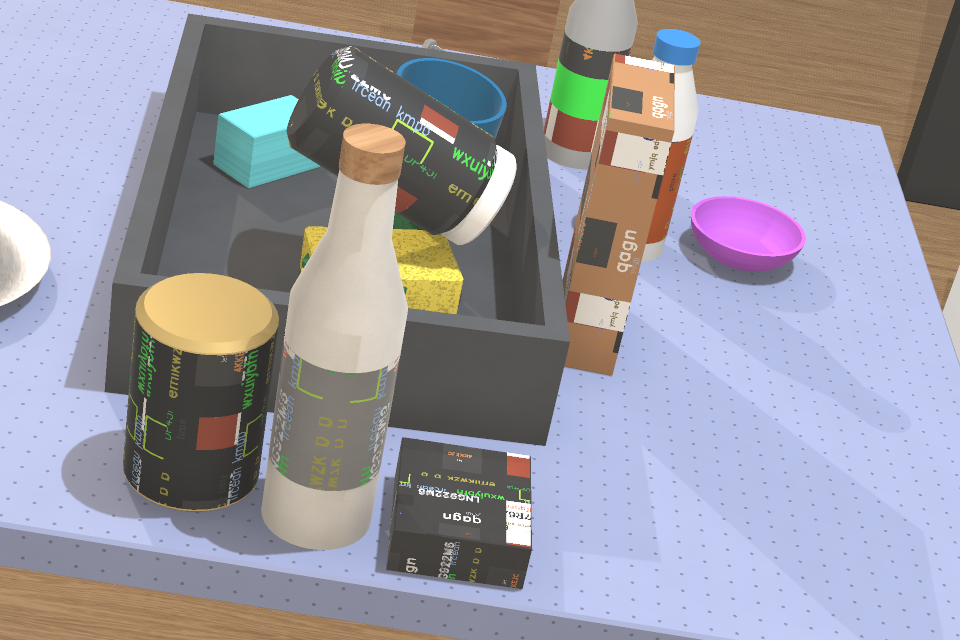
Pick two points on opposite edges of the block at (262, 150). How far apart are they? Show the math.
True size ≈ 5.6 cm
Endpoints: (249, 106), (271, 181)
Size in the image = √((271 - 249)² + (181 - 106)²) = 78 px
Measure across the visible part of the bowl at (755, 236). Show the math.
True size ≈ 8.5 cm
Endpoints: (691, 224), (802, 246)
Size in the image = √((802 - 691)² + (246 - 224)²) = 113 px
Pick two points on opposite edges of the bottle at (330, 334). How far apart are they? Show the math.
True size ≈ 5.9 cm
Endpoints: (285, 328), (401, 344)
Size in the image = √((401 - 285)² + (344 - 328)²) = 117 px
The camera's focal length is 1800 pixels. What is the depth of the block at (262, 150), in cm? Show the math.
Depth = focal length · true size / size in the image = 1800 · 5.6 / 78 = 129.2 cm
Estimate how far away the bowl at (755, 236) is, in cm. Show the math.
Depth = focal length · true size / size in the image = 1800 · 8.5 / 113 = 135.4 cm
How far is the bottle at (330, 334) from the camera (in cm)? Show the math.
Depth = focal length · true size / size in the image = 1800 · 5.9 / 117 = 90.8 cm
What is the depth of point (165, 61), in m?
1.418
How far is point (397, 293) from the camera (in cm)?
89.3
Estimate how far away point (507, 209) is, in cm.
129.2
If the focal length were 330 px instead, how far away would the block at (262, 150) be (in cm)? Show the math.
Depth = focal length · true size / size in the image = 330 · 5.6 / 78 = 23.7 cm
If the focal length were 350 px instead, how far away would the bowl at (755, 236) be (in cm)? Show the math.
Depth = focal length · true size / size in the image = 350 · 8.5 / 113 = 26.3 cm
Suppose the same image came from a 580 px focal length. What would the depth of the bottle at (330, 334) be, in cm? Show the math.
Depth = focal length · true size / size in the image = 580 · 5.9 / 117 = 29.2 cm
